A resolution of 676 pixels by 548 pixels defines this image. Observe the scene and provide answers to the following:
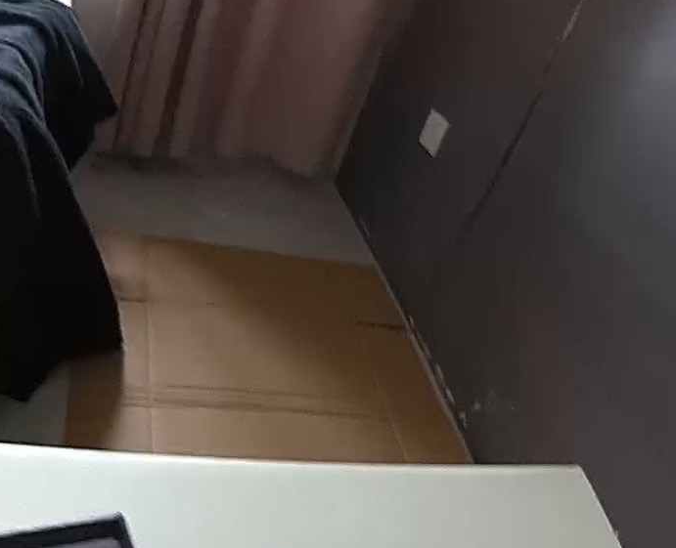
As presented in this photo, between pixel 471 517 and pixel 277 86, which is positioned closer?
pixel 471 517

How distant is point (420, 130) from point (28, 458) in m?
1.24

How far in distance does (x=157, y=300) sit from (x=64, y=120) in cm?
37.9

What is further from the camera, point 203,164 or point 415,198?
point 203,164

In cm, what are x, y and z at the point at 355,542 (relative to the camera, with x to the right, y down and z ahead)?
(1.0, 13.3, 27.9)

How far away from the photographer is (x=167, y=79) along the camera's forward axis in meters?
1.37

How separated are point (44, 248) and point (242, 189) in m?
0.93

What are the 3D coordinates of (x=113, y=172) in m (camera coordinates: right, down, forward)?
(-0.549, -0.276, 1.436)

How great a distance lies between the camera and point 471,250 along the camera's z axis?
113.0 centimetres

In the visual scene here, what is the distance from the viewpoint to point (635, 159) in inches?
31.19

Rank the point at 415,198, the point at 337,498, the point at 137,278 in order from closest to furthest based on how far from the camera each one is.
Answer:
the point at 337,498 → the point at 137,278 → the point at 415,198

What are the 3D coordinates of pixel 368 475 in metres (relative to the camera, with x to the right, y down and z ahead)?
(0.018, 0.110, 0.319)

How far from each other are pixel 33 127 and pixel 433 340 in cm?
84.9

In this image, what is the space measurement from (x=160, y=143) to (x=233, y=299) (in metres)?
0.57

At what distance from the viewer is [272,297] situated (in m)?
1.21

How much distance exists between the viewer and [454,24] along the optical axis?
50.51 inches

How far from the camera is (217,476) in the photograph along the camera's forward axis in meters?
0.28

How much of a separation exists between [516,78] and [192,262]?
29.22 inches

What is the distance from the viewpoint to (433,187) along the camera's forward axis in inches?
50.70

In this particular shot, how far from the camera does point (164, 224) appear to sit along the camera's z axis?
4.323ft

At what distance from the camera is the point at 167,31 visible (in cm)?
129.6

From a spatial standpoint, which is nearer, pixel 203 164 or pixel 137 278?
pixel 137 278

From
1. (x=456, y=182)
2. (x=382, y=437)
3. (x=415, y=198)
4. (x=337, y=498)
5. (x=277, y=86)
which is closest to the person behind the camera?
(x=337, y=498)
